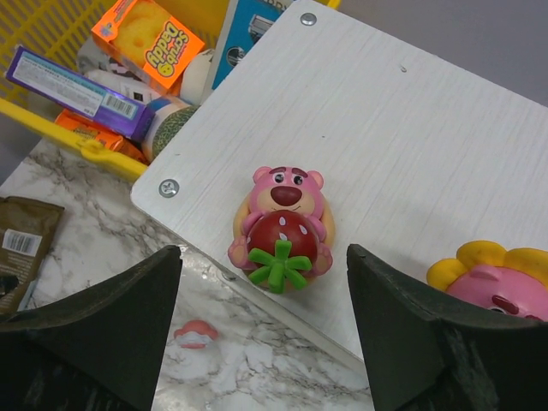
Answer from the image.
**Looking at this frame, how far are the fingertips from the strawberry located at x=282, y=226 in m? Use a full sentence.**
The Euclidean distance from the gripper fingertips to the strawberry located at x=282, y=226 is 0.018 m.

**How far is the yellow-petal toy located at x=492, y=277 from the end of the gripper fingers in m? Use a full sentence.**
Measured at the fingertips, my distance to the yellow-petal toy located at x=492, y=277 is 0.092 m.

